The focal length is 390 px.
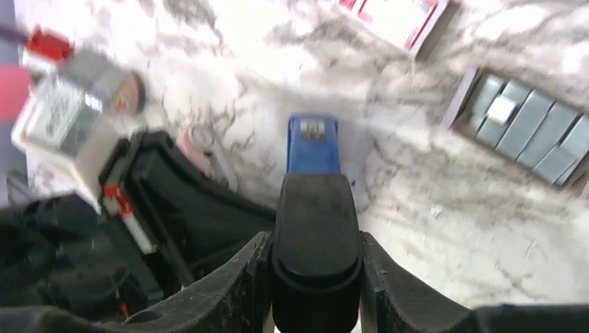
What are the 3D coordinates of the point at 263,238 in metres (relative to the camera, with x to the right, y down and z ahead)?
(-0.010, 0.024, 0.131)

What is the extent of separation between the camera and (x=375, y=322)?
8.8cm

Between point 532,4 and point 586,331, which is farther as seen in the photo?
point 532,4

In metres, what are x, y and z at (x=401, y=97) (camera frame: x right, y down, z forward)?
(0.068, -0.044, 0.246)

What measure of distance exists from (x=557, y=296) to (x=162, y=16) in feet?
1.233

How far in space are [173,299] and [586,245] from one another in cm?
21.4

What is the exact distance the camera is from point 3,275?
0.222 metres

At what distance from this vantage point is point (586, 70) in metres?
0.185

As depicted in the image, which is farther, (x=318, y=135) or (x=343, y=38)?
(x=343, y=38)

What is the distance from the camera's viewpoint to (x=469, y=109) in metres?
0.216

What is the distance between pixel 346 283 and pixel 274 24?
0.760 ft

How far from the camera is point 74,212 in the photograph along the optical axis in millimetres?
241

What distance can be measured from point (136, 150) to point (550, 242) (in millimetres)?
242

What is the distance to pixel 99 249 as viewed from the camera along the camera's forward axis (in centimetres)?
23.9

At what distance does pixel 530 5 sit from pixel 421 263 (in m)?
0.165

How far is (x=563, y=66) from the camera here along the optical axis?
0.626ft

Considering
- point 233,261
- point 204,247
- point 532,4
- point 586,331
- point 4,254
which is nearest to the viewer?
point 586,331

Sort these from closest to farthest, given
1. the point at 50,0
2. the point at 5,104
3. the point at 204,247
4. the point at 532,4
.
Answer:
the point at 532,4
the point at 204,247
the point at 5,104
the point at 50,0

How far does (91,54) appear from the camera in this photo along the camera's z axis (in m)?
0.202

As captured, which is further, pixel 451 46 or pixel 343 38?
pixel 343 38

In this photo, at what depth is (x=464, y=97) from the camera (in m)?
0.213

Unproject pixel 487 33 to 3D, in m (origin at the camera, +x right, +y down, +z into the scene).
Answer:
(0.106, -0.074, 0.210)

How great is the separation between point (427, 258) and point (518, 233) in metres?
0.060
